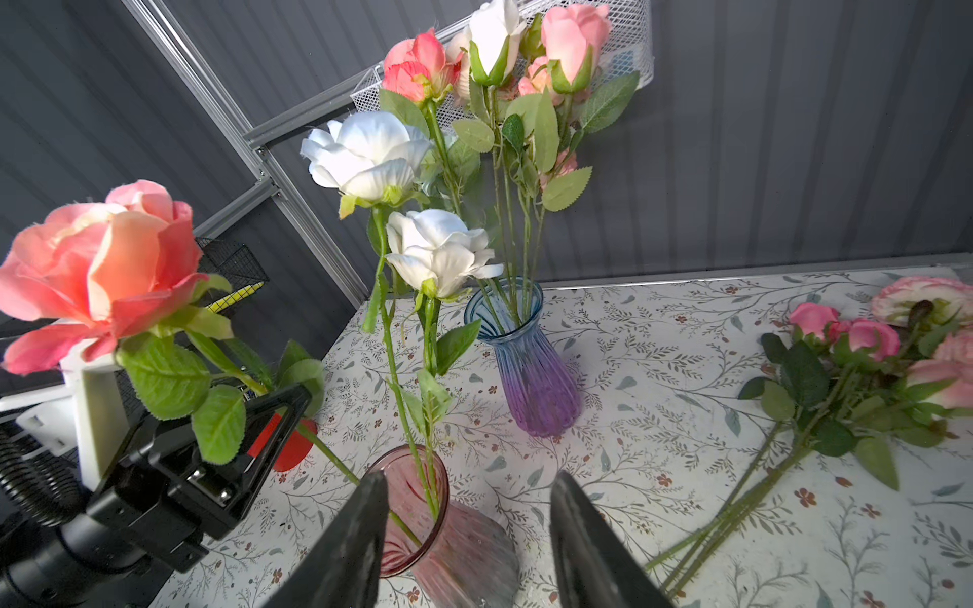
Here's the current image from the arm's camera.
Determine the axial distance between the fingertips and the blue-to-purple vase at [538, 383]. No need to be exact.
Still 28 centimetres.

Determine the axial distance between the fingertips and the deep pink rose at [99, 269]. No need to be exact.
Still 8 centimetres.

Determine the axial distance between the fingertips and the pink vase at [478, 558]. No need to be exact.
Still 14 centimetres.

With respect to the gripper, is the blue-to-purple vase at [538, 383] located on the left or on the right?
Hmm, right.

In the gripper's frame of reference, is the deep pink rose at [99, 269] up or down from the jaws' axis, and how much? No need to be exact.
The gripper should go 3 centimetres up.

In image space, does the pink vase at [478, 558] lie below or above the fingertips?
In the shot, the pink vase at [478, 558] is below the fingertips.

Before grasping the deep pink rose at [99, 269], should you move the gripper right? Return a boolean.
False

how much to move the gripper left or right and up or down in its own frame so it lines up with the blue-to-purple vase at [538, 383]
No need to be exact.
You'd move 9 centimetres right and 20 centimetres down.

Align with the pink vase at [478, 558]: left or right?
I'm going with right.

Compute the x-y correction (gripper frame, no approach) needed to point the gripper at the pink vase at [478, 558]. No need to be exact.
Move the gripper 1 centimetre right and 30 centimetres down.

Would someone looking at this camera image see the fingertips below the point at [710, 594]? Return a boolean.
False.

